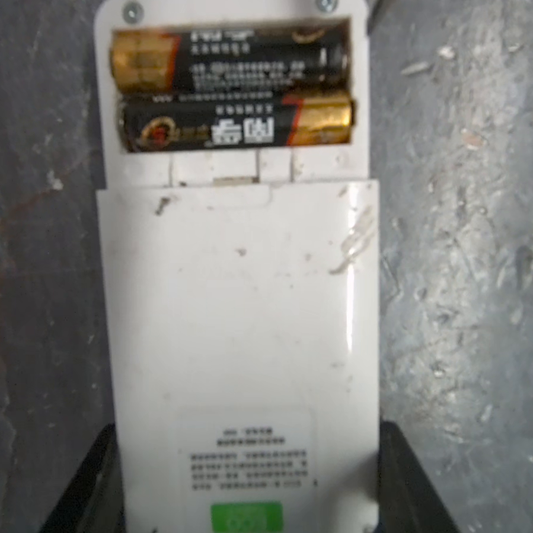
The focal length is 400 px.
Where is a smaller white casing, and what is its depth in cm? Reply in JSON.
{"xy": [241, 234], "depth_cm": 7.5}
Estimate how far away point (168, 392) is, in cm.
7.7
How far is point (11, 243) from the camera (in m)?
0.097
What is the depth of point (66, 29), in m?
0.092
